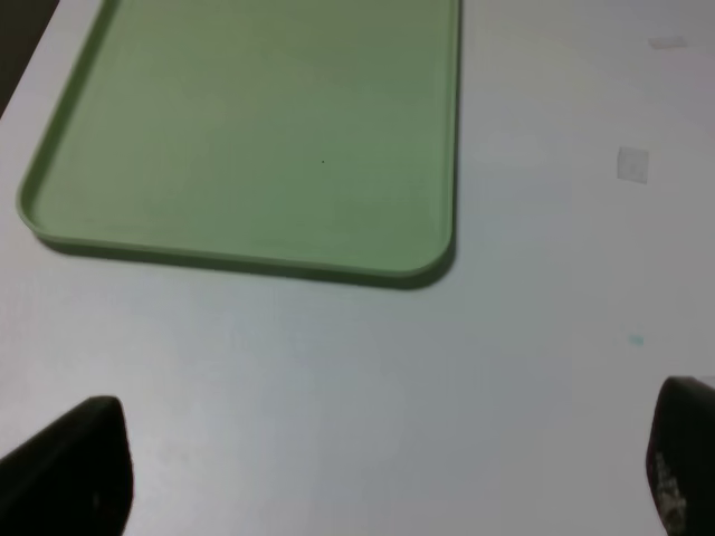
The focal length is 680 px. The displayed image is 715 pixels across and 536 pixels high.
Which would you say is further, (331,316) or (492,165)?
(492,165)

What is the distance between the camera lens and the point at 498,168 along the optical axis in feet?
1.481

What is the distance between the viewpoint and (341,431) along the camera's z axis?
355 mm

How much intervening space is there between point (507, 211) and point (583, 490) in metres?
0.173

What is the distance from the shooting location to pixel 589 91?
1.615 feet

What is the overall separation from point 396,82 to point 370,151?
0.067 m

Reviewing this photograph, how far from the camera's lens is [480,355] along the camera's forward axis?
0.382 m

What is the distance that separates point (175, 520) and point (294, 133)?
0.250m

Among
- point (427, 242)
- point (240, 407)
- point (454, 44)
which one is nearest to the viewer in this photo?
point (240, 407)

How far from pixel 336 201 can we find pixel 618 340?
18.6 cm

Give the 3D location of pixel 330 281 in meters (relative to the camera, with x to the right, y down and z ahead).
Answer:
(-0.017, 0.009, 0.400)

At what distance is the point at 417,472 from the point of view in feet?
1.137

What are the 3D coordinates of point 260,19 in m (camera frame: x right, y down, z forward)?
(-0.073, -0.185, 0.511)

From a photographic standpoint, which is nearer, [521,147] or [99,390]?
[99,390]

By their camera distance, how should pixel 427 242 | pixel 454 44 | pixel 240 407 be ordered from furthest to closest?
pixel 454 44
pixel 427 242
pixel 240 407

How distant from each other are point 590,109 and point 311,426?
299 millimetres

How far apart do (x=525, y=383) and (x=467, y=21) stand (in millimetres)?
294

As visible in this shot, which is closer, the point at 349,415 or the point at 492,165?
the point at 349,415

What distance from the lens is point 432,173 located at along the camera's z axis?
0.442 meters

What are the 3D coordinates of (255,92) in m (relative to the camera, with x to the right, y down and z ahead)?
(-0.072, -0.121, 0.472)

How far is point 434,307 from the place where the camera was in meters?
0.395

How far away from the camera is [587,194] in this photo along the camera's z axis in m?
0.443

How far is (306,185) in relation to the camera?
0.433m
